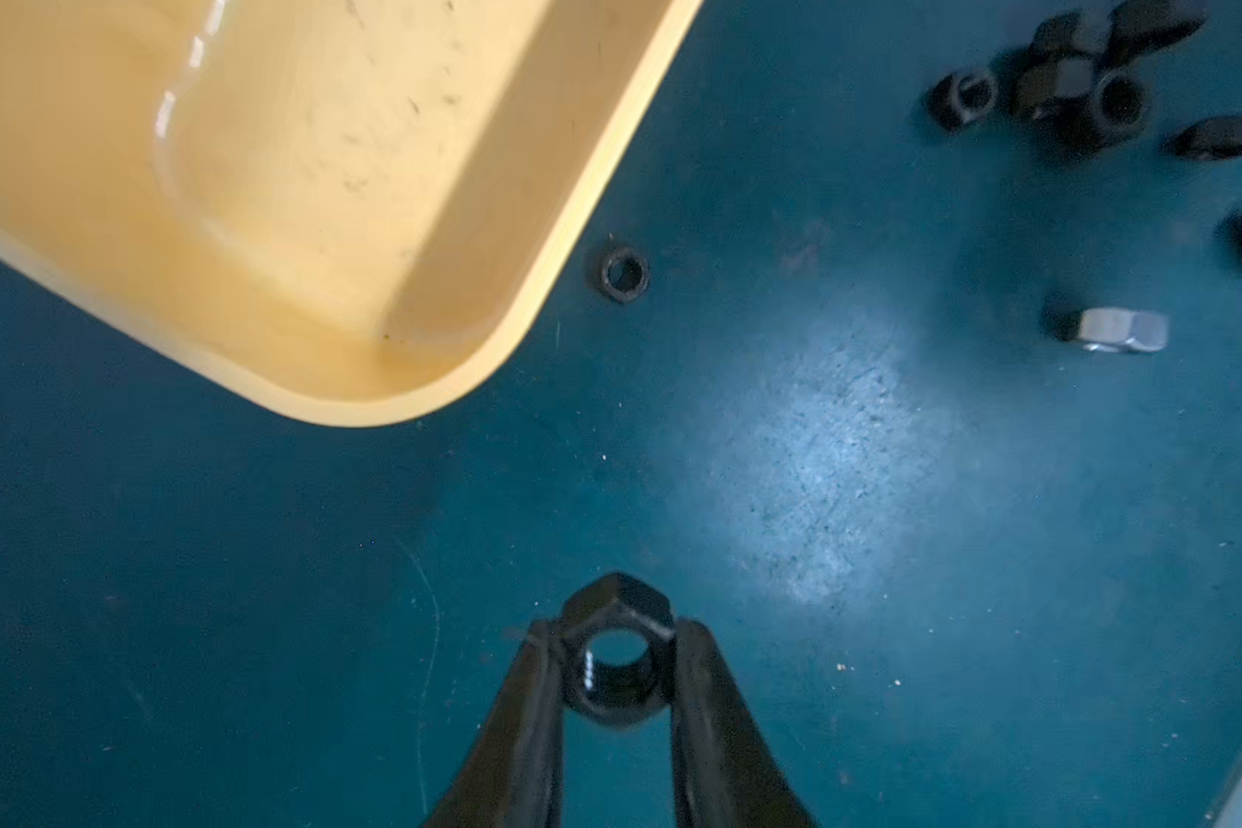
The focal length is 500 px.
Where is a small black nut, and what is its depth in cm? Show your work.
Position in the image: (1057, 82)
Endpoints: (1046, 61), (1059, 113)
Size in the image = sqrt((1059 - 1046)**2 + (113 - 61)**2) = 54 px
Actual size ~ 1.8 cm
Depth = focal length * actual size / size in the image = 500 * 1.8 / 54 = 16.7 cm
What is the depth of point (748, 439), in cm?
19.1
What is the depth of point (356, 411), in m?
0.119
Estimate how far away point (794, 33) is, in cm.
18.3
